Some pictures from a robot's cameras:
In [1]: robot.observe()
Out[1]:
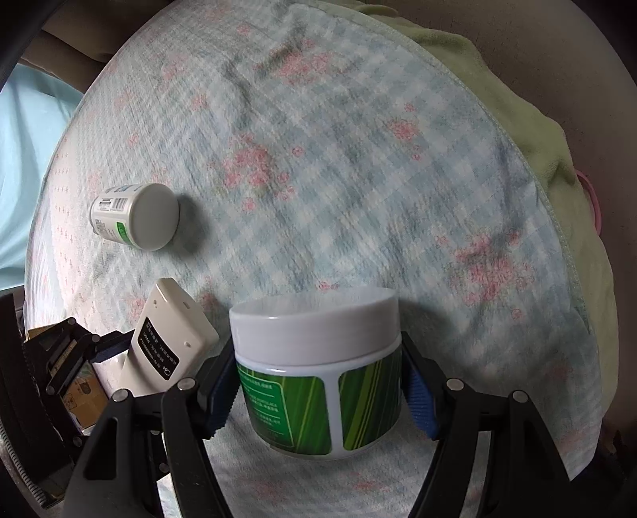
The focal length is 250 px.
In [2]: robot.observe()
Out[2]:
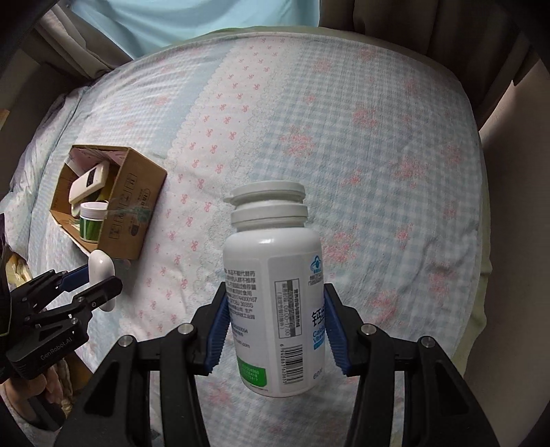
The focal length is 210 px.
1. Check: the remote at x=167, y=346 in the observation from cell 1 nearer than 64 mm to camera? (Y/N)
N
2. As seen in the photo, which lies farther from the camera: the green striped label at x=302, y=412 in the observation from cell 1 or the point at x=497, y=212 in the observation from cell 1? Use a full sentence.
Checking the green striped label at x=302, y=412 in the observation from cell 1 against the point at x=497, y=212 in the observation from cell 1, the farther from the camera turns out to be the point at x=497, y=212 in the observation from cell 1.
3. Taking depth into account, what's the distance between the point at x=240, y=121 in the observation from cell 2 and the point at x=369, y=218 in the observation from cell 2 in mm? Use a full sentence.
Between the point at x=240, y=121 in the observation from cell 2 and the point at x=369, y=218 in the observation from cell 2, the distance is 256 mm.
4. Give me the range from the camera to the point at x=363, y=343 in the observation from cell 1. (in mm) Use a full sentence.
The distance from the camera to the point at x=363, y=343 in the observation from cell 1 is 77 mm.
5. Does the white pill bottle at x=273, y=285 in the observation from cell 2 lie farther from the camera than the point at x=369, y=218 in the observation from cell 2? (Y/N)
N
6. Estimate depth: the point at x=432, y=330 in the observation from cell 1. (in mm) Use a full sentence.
The point at x=432, y=330 in the observation from cell 1 sits 136 mm from the camera.
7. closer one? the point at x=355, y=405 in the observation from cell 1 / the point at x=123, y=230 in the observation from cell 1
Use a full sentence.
Weighing the point at x=355, y=405 in the observation from cell 1 against the point at x=123, y=230 in the observation from cell 1 for camera distance, the nearer is the point at x=355, y=405 in the observation from cell 1.
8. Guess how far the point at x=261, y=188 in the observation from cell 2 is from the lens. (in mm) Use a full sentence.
The point at x=261, y=188 in the observation from cell 2 has a depth from the camera of 98 mm.
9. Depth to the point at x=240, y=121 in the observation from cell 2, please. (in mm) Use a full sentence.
The image puts the point at x=240, y=121 in the observation from cell 2 at a depth of 320 mm.
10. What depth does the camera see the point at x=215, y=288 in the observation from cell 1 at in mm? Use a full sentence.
The distance from the camera to the point at x=215, y=288 in the observation from cell 1 comes out to 175 mm.
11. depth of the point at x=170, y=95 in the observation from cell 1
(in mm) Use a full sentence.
The distance between the lens and the point at x=170, y=95 in the observation from cell 1 is 190 mm.
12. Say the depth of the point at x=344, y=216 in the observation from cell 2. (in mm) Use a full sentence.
Looking through the camera, the point at x=344, y=216 in the observation from cell 2 is about 260 mm away.
